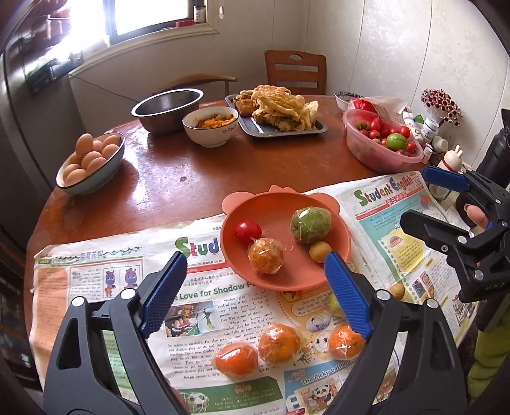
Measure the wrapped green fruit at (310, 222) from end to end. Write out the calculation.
Actual size ≈ 4.4 cm
Edges: (310, 206), (311, 243)
Size in the image = √((311 − 310)² + (243 − 206)²) = 37 px
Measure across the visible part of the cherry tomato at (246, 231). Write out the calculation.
Actual size ≈ 2.9 cm
Edges: (237, 236), (259, 226)
Size in the image = √((259 − 237)² + (236 − 226)²) = 24 px
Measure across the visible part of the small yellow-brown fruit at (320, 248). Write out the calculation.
Actual size ≈ 2.6 cm
Edges: (312, 260), (325, 242)
Size in the image = √((325 − 312)² + (260 − 242)²) = 22 px
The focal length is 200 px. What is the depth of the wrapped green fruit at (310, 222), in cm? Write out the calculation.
Depth = focal length × actual size ÷ size in the image = 200 × 4.4 ÷ 37 = 23.8 cm
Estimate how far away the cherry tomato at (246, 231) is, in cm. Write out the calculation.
Depth = focal length × actual size ÷ size in the image = 200 × 2.9 ÷ 24 = 24.2 cm
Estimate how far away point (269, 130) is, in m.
0.43
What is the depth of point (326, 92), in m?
1.09
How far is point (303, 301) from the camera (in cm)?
19.6
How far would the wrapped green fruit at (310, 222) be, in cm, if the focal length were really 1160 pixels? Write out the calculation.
Depth = focal length × actual size ÷ size in the image = 1160 × 4.4 ÷ 37 = 137.9 cm
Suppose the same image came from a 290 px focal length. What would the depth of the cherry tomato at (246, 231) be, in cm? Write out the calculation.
Depth = focal length × actual size ÷ size in the image = 290 × 2.9 ÷ 24 = 35.0 cm
